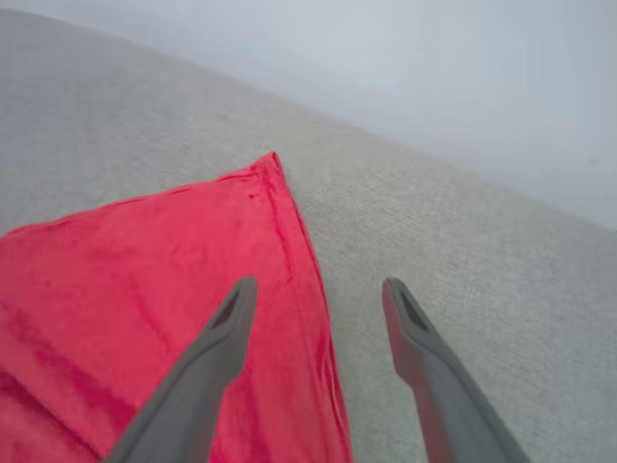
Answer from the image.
- How far does the camera sit from the spot at pixel 152,88?
A) 73.6 centimetres B) 50.8 centimetres C) 24.2 centimetres D) 35.0 centimetres
- D
- Which of the two, the spot at pixel 123,350 or the spot at pixel 134,170, is further from the camera?
A) the spot at pixel 134,170 B) the spot at pixel 123,350
- A
- Estimate the camera's range to the spot at pixel 209,26.
A) 169.4 centimetres B) 48.3 centimetres C) 90.5 centimetres
- B
